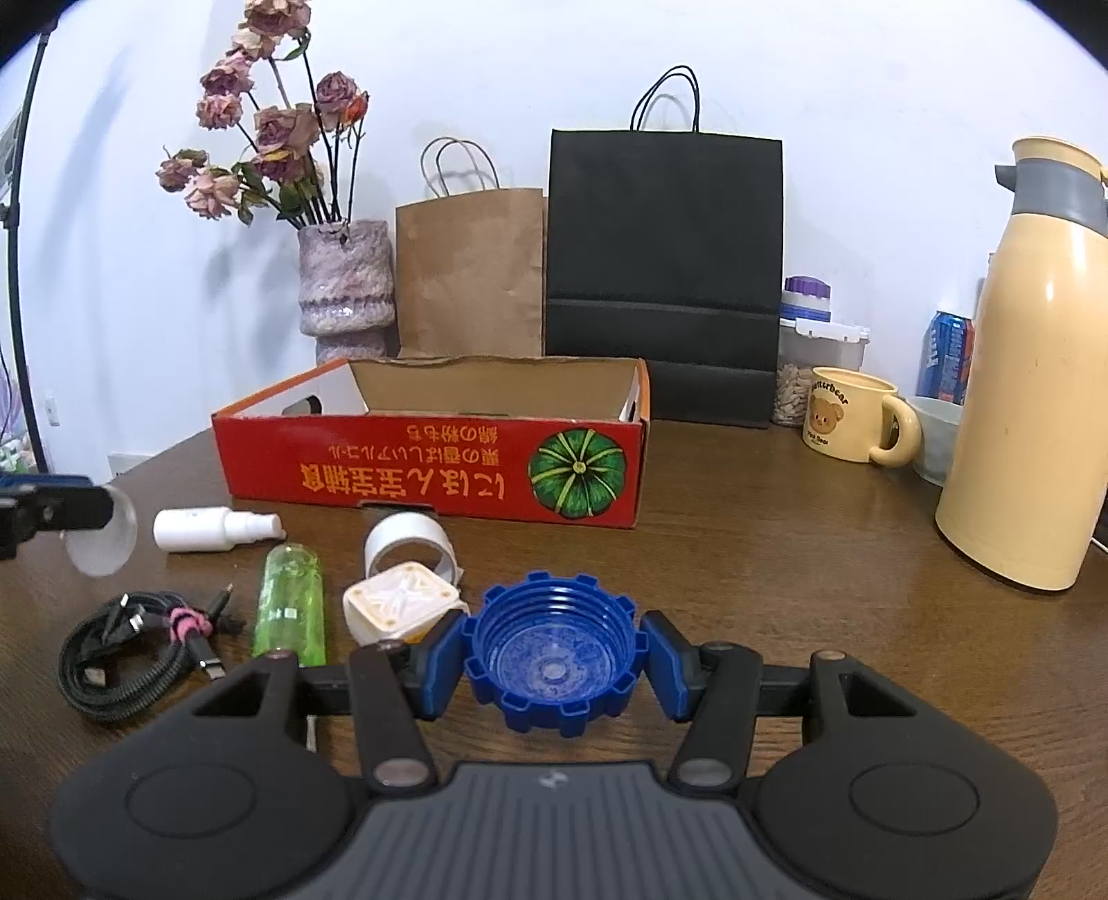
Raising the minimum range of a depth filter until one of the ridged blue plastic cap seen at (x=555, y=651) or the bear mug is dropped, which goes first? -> the ridged blue plastic cap
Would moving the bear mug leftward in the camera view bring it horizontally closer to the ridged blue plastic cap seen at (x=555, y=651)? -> yes
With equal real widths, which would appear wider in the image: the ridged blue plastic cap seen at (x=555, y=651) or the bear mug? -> the ridged blue plastic cap
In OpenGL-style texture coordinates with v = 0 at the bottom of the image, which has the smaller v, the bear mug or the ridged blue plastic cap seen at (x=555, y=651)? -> the ridged blue plastic cap
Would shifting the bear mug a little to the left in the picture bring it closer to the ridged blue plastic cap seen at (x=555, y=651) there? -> yes
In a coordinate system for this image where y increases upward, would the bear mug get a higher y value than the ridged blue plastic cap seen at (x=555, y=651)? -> yes
